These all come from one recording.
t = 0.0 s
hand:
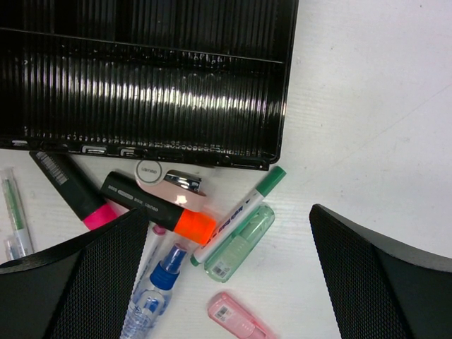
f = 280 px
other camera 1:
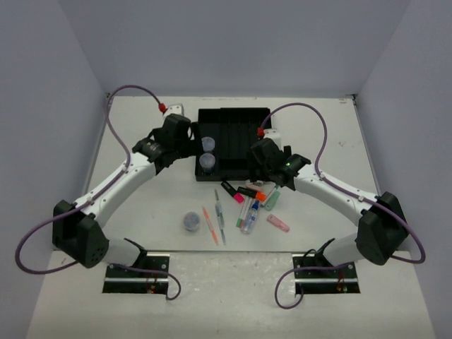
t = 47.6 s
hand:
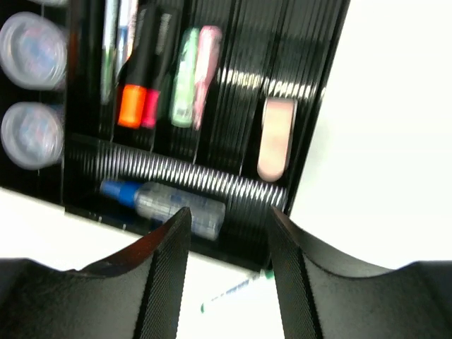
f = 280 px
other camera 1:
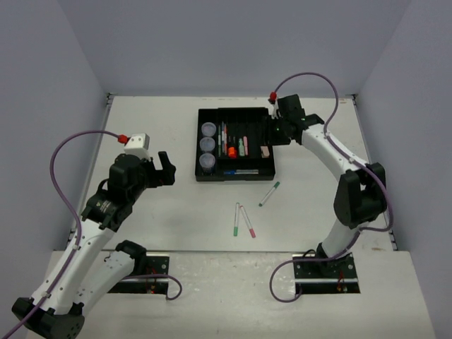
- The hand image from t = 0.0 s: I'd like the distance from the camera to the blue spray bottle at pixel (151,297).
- about 24.5 centimetres
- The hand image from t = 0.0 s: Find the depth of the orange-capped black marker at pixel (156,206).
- about 24.2 centimetres
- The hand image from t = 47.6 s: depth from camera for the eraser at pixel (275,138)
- about 22.3 centimetres
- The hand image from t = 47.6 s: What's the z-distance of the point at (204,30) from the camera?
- about 23.1 centimetres
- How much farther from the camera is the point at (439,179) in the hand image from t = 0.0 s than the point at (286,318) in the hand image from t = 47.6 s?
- 17.8 centimetres
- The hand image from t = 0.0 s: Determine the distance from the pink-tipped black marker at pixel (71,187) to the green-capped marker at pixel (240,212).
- about 14.8 centimetres
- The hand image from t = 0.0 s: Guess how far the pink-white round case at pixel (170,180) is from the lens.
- about 23.2 centimetres
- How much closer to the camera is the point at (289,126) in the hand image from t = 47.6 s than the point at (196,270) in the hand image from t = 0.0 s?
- 4.9 centimetres
